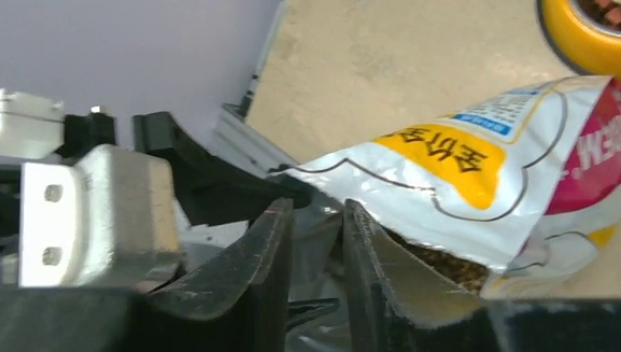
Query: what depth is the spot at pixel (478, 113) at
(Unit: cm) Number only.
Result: 28.9
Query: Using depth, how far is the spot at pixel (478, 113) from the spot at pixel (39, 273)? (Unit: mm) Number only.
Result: 247
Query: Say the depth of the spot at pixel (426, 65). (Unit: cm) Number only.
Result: 56.3
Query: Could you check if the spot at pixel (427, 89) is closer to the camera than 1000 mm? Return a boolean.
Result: true
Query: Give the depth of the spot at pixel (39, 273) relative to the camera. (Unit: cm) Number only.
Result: 13.8
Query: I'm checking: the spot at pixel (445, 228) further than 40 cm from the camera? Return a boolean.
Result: false
